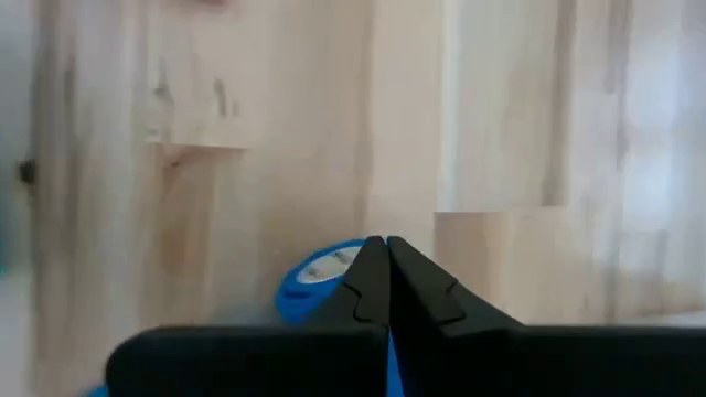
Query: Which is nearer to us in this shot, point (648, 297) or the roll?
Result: The roll
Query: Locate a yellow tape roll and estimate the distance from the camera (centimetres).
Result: I don't see a yellow tape roll.
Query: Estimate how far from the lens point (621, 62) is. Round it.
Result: 22 cm
